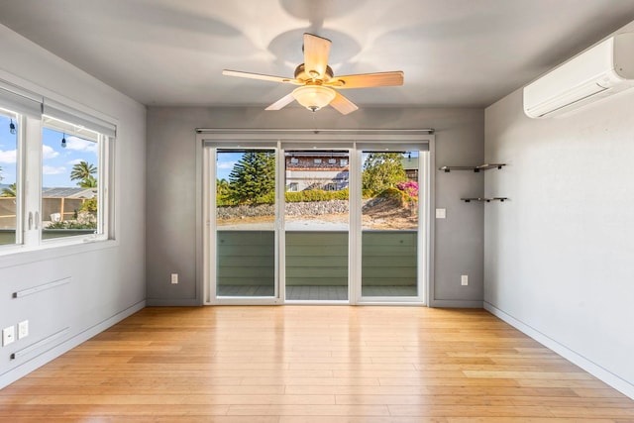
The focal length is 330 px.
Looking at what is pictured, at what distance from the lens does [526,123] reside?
3.11m

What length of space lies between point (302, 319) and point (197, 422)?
67.0 inches

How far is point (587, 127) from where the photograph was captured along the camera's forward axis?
7.97ft

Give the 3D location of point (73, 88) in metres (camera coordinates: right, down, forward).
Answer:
(-2.06, -1.04, 2.77)

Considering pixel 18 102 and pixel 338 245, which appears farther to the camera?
pixel 338 245

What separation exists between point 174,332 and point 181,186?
5.38ft

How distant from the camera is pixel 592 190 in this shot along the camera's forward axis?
240 centimetres

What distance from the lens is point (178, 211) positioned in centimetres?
386

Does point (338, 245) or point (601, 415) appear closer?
point (601, 415)

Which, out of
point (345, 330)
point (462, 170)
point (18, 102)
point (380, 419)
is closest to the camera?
point (380, 419)

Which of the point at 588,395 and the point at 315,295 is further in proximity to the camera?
the point at 315,295

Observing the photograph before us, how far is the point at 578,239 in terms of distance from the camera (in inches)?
99.7

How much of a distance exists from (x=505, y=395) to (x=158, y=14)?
3.25 meters

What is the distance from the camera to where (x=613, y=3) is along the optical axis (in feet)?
6.17

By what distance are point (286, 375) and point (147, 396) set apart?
898mm

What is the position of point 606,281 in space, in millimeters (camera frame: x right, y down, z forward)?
(2023, 491, 2287)

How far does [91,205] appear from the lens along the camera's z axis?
3158 millimetres

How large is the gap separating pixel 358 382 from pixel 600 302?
5.96 feet

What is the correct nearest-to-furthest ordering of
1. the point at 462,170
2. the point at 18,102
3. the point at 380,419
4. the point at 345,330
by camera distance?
the point at 380,419, the point at 18,102, the point at 345,330, the point at 462,170

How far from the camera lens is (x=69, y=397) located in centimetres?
207

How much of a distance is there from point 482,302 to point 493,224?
0.95m

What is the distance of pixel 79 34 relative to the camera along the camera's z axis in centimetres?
224

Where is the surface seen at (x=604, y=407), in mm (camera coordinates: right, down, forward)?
(1760, 1200, 2004)
